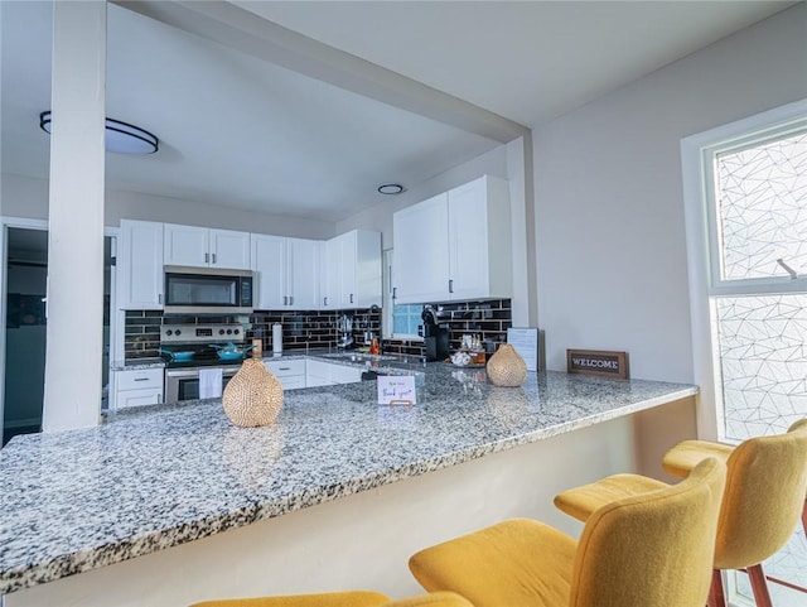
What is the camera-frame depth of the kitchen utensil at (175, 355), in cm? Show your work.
Edges: (161, 355), (194, 357)
True size across the line of sight: about 30.6 cm
Size in pixels = sqrt((194 - 161)^2 + (357 - 355)^2) = 33 px
Focal length: about 400 px
Depth = focal length * true size / size in pixels = 400 * 30.6 / 33 = 370.9 cm
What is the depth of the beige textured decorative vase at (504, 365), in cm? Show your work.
Edges: (507, 343), (507, 387)
True size across the line of sight: about 20.7 cm
Size in pixels = 387 - 343 = 44 px
Depth = focal length * true size / size in pixels = 400 * 20.7 / 44 = 188.2 cm
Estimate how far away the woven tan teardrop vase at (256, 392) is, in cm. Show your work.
Edges: (252, 358), (252, 427)
True size across the line of sight: about 21.3 cm
Size in pixels = 427 - 358 = 69 px
Depth = focal length * true size / size in pixels = 400 * 21.3 / 69 = 123.5 cm
